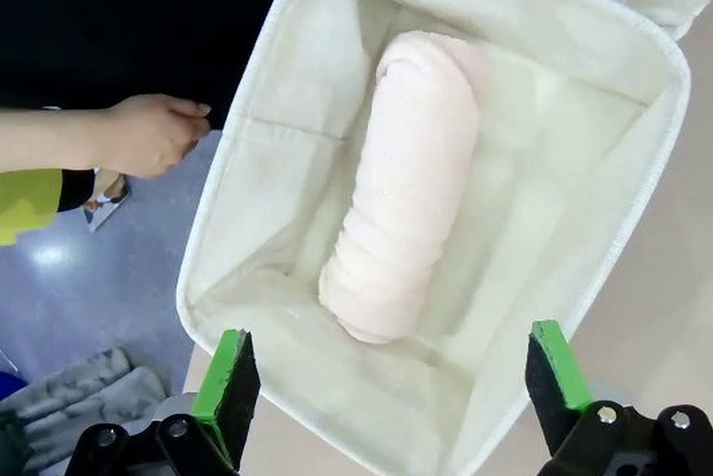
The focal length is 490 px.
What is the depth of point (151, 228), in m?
1.698
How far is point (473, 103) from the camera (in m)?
0.308
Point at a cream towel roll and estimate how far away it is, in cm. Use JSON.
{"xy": [422, 127], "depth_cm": 29.8}
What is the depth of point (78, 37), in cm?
33.3
